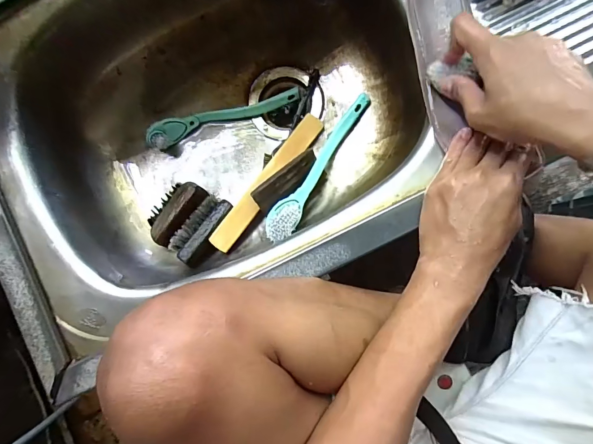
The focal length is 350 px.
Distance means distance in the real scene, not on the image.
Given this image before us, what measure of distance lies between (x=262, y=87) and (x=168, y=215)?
235 mm

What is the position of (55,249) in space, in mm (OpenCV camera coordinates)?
(-271, 31, 391)

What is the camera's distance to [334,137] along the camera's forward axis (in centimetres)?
48.3

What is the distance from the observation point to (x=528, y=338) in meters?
0.446

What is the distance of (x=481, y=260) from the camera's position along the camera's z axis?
29.5 cm

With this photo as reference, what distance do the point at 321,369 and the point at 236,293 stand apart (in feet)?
0.318

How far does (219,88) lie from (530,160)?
42.1cm

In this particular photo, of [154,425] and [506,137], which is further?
[506,137]

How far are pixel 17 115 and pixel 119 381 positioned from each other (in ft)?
1.255

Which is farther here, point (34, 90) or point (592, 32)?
point (34, 90)

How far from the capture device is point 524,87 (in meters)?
0.264

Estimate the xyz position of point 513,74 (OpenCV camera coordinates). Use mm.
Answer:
(171, -115, 269)

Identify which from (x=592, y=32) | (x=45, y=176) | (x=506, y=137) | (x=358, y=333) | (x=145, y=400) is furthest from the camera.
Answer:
(x=45, y=176)

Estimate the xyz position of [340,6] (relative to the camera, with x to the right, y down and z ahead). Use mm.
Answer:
(60, -293, 467)

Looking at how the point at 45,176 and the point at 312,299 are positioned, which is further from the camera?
the point at 45,176

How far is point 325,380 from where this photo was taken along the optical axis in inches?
11.50

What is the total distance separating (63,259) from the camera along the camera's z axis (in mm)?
391

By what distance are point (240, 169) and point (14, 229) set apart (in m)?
0.278

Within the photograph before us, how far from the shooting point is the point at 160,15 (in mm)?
488

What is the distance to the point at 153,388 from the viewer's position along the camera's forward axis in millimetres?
204

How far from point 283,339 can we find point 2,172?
39.1cm

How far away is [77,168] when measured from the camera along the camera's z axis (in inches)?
18.52

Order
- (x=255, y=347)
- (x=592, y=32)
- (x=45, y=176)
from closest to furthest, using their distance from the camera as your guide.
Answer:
(x=255, y=347) → (x=592, y=32) → (x=45, y=176)
